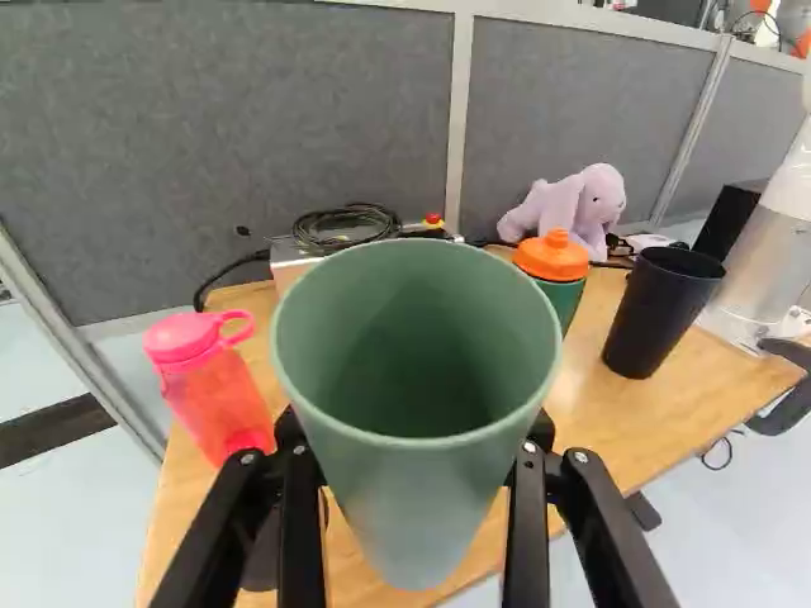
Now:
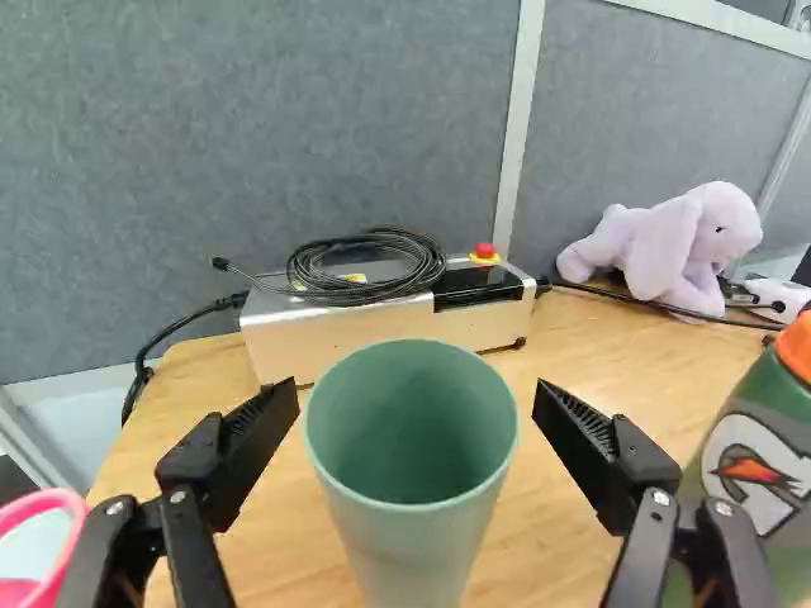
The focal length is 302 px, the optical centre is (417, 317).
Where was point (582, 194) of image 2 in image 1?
[514, 171]
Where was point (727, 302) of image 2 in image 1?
[612, 252]
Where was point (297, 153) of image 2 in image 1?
[293, 147]
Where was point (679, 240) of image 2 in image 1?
[568, 207]
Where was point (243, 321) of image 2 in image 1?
[272, 265]
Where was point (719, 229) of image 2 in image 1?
[595, 199]
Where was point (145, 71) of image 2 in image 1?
[183, 91]
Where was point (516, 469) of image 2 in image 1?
hidden
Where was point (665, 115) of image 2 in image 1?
[579, 106]
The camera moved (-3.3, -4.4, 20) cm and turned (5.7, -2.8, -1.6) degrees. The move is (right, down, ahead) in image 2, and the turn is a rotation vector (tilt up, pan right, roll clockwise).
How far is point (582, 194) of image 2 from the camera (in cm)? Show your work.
In image 1: (514, 171)
Lens distortion: small
With the camera's turn undone = (514, 171) rotated by (-5.7, 2.8, 1.6) degrees = (530, 207)
Parallax in x = 530 − 582 = -52 px
Pixels from centre = 530 − 417 = 113 px
Depth = (focal length × move right − pixels from centre × move ahead) / parallax = (302 × (-3.3) − 113 × 20) / (-52) = (-996.6 − 2260) / (-52) = -3256.6 / (-52) = 62.6 cm
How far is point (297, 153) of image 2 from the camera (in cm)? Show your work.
In image 1: (293, 147)
Lens distortion: small
With the camera's turn undone = (293, 147) rotated by (-5.7, 2.8, 1.6) degrees = (319, 184)
Parallax in y = 184 − 153 = 31 px
Pixels from centre = 184 − 317 = -133 px
Depth = (focal length × move down − pixels from centre × move ahead) / parallax = (302 × (-4.4) − (-133) × 20) / 31 = (-1328.8 − (-2660)) / 31 = 1331.2 / 31 = 42.9 cm
